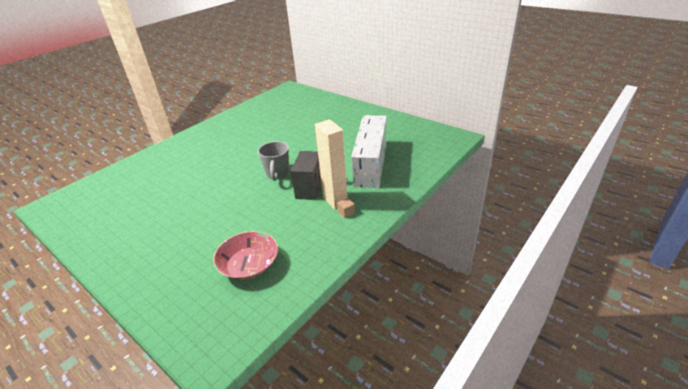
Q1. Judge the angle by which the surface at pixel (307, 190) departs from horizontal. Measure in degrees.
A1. 90

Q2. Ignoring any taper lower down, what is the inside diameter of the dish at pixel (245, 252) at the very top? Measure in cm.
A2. 12

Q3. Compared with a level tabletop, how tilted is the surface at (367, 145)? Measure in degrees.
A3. 0

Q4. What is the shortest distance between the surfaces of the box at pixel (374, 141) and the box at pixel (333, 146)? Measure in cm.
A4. 4

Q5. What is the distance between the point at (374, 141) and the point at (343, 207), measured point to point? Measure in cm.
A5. 20

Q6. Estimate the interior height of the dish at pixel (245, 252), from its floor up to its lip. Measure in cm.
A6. 3

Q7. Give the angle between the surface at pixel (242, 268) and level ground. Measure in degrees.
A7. 0

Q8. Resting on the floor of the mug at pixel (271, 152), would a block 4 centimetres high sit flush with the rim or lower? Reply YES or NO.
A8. YES

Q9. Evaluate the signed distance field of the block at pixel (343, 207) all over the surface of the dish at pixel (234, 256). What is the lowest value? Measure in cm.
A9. 17

